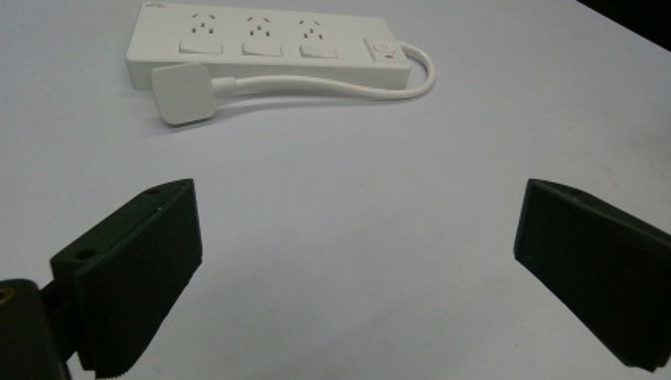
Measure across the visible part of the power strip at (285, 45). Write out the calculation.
Actual size ≈ 20.6 cm
Edges: (130, 45), (399, 45)
Size in pixels = 399 − 130 = 269 px
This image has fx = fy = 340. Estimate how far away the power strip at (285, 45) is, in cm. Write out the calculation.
Depth = focal length × actual size / size in pixels = 340 × 20.6 / 269 = 26.0 cm
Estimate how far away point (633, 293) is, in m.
0.07
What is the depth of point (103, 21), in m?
0.30
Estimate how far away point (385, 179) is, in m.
0.23
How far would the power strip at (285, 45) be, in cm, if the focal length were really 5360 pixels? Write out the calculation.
Depth = focal length × actual size / size in pixels = 5360 × 20.6 / 269 = 410.5 cm
